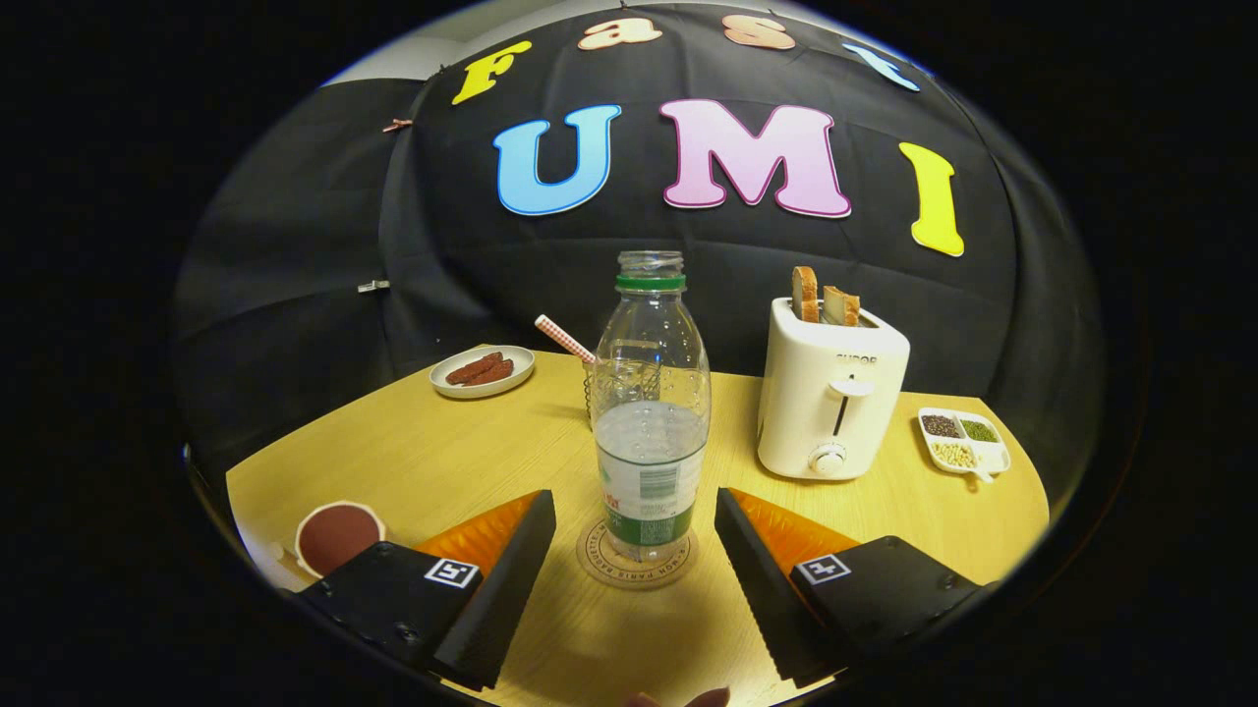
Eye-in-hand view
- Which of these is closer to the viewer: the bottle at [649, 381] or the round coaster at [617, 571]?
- the bottle
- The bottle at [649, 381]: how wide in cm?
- around 5.7 centimeters
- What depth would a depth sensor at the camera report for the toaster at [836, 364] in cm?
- around 22.0 centimeters
